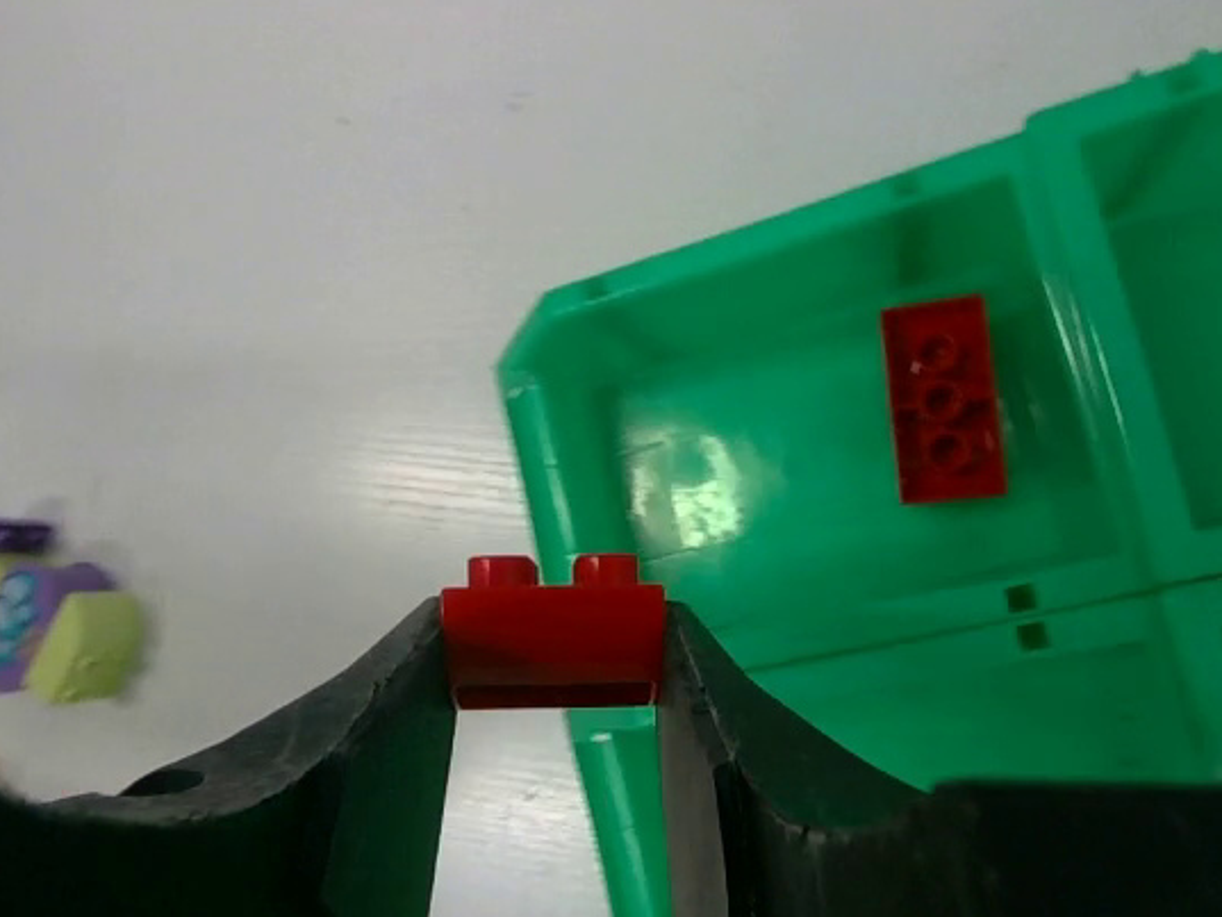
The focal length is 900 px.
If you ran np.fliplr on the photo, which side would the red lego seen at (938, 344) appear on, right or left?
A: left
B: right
A: left
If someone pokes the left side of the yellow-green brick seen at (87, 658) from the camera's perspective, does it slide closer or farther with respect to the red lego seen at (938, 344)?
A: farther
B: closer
B: closer
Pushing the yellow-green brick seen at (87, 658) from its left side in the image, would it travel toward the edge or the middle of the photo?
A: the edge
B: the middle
B: the middle
